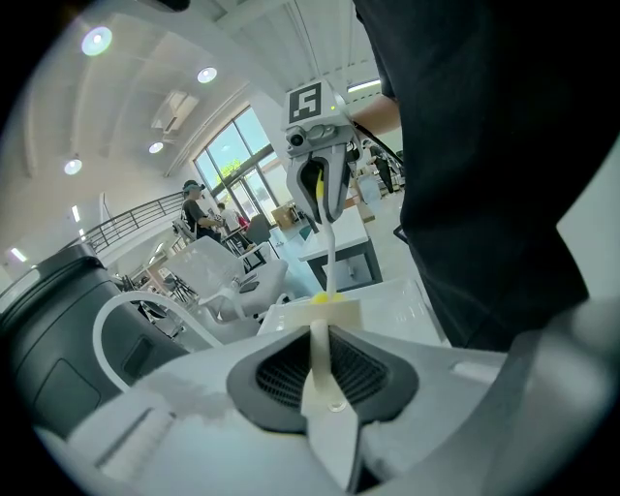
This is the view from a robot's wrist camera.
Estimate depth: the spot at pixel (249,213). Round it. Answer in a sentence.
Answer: Along the camera's viewing axis, the spot at pixel (249,213) is 517 cm out.
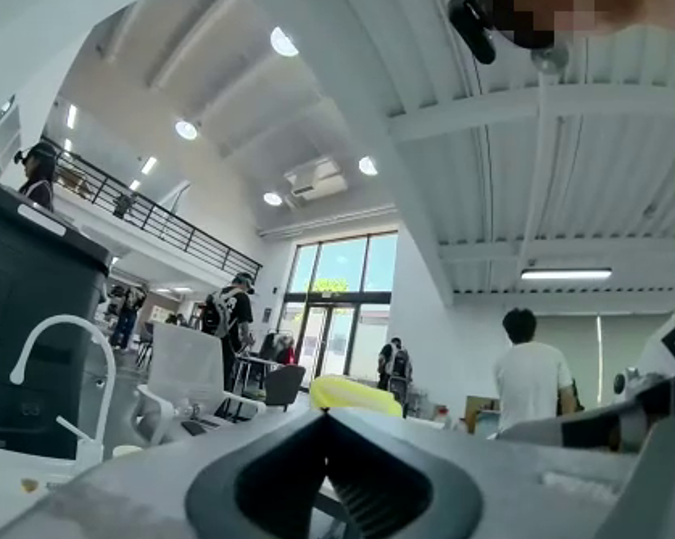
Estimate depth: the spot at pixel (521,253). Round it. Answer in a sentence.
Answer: Along the camera's viewing axis, the spot at pixel (521,253) is 253 cm out.
